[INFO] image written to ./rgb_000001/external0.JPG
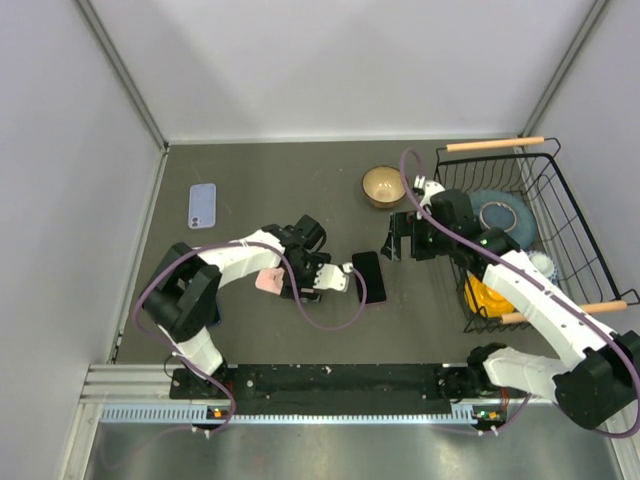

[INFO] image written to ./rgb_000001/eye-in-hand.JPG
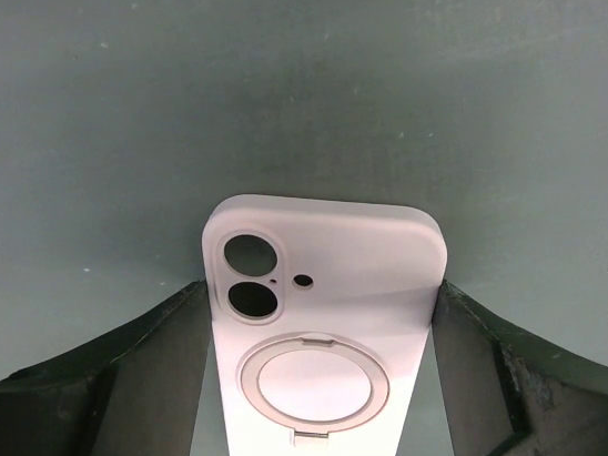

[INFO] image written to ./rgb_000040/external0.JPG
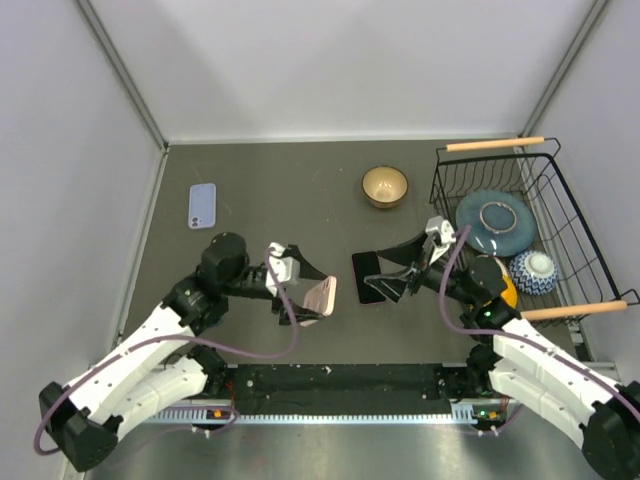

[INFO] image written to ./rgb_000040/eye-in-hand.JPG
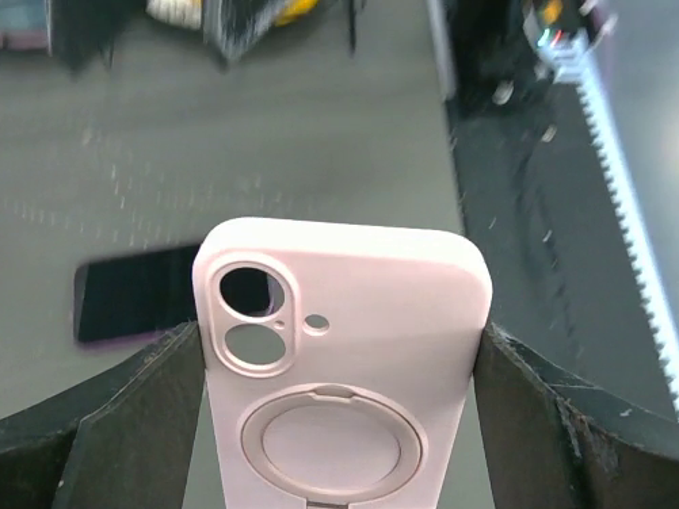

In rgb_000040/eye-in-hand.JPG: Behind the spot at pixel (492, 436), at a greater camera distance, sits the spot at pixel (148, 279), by 27 centimetres.
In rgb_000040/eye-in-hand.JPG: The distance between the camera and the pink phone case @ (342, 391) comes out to 15 centimetres.
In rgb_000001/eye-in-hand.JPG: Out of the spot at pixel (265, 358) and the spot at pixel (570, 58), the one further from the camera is the spot at pixel (265, 358).
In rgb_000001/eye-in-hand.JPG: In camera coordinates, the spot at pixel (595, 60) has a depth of 10 centimetres.
